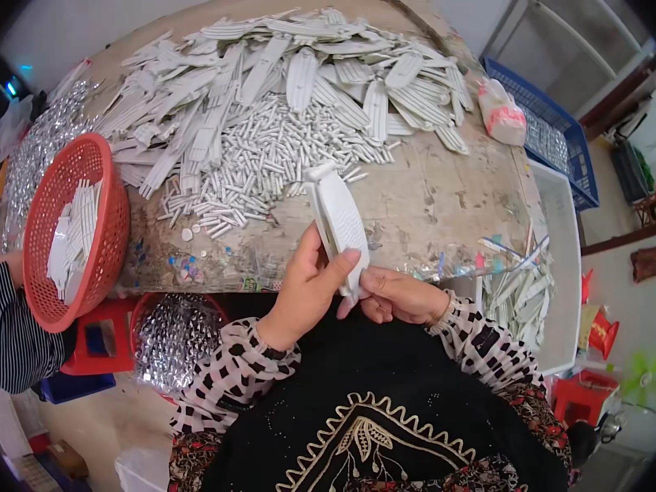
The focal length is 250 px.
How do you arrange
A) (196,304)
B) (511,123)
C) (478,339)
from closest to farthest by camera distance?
1. (478,339)
2. (511,123)
3. (196,304)

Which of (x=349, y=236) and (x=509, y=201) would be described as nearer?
(x=349, y=236)

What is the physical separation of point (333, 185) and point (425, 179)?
10.08 inches

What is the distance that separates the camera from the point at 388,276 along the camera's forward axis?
0.321 metres

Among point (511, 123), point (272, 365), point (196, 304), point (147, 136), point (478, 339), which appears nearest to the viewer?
point (272, 365)

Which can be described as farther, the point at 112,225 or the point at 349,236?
the point at 112,225

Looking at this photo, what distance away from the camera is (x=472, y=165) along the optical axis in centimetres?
43.4

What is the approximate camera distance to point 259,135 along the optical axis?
15.45 inches

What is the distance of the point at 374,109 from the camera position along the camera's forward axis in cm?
42.4

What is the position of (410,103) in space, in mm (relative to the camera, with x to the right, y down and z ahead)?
(159, -278, 416)

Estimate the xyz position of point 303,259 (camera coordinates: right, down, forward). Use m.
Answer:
(-0.025, 0.014, 0.251)

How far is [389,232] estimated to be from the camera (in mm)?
397

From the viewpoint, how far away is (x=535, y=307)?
77.4cm

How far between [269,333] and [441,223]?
0.327 m

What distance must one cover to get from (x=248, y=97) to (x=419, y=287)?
429 millimetres

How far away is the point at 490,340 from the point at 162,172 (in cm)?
58.7

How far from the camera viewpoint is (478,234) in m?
0.404

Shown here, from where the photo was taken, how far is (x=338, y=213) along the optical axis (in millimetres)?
247

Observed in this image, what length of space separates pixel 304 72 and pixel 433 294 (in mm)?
445

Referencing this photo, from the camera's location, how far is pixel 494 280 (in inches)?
29.03

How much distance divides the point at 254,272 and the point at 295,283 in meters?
0.160

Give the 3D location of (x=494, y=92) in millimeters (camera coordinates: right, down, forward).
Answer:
(388, -361, 411)

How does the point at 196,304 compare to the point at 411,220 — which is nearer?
the point at 411,220
